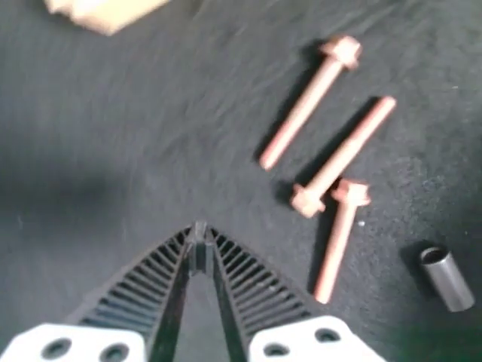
<question>Teleop here, how wide is the dark sleeve at column 444, row 277 so I can set the jaws, in inches?</question>
<answer>0.7 inches</answer>
<question>Camera distance of the dark sleeve at column 444, row 277, in inches?</question>
<answer>7.3 inches</answer>
